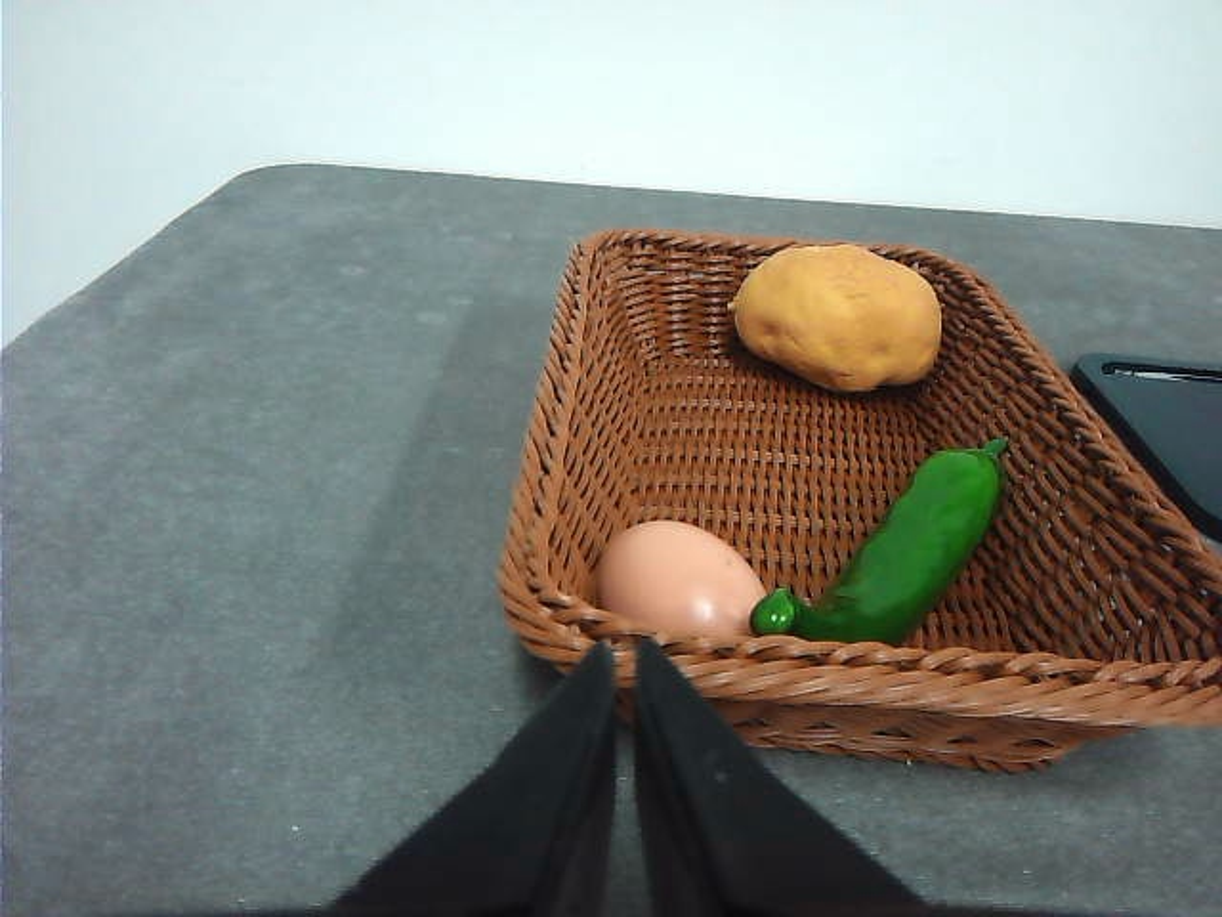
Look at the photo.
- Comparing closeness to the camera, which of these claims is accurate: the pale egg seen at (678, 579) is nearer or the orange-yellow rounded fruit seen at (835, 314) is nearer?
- The pale egg is nearer.
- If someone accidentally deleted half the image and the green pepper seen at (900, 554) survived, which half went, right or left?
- Left.
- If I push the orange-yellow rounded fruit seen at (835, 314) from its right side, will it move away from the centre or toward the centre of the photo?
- Toward the centre.
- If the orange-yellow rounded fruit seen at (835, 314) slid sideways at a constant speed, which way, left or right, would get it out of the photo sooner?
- Right.
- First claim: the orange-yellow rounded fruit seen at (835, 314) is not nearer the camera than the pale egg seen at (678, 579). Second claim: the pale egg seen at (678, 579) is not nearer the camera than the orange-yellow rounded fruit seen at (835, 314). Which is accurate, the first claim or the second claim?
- The first claim.
